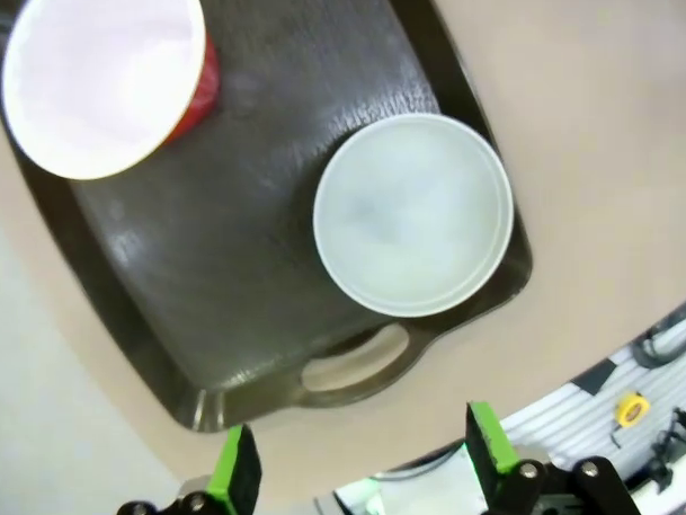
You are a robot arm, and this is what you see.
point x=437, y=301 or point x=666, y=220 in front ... Point x=437, y=301
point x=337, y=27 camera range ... 0.225 meters
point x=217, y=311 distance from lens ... 0.273 meters
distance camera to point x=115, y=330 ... 0.248 meters
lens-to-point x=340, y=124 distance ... 0.243 meters
